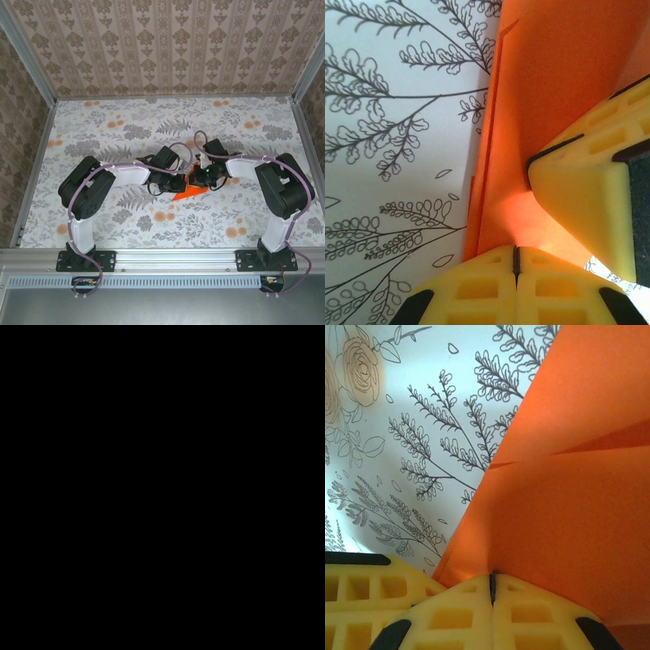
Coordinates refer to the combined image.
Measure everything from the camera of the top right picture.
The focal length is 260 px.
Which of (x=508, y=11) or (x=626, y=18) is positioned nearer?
(x=508, y=11)

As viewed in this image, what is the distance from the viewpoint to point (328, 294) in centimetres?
6.8

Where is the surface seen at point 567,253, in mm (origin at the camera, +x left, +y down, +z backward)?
(-33, 38, -108)

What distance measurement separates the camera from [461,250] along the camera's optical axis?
84mm

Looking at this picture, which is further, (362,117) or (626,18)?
(626,18)

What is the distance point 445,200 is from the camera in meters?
0.08

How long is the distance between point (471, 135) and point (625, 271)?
0.06 metres

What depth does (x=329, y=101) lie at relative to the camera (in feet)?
0.20

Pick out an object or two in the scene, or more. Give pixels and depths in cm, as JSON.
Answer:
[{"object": "paper", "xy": [577, 74], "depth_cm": 9.0}]

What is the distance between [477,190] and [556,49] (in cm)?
5.2

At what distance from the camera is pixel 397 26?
0.210ft

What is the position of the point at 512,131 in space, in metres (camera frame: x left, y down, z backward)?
(-0.008, -0.010, -0.082)

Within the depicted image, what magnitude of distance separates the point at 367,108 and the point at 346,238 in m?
0.03

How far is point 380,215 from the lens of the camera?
0.231 feet

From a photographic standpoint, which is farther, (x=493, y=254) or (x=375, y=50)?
(x=493, y=254)

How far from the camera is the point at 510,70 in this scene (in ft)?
0.26

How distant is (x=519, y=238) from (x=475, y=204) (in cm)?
2.3

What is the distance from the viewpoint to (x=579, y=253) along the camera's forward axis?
0.11 meters
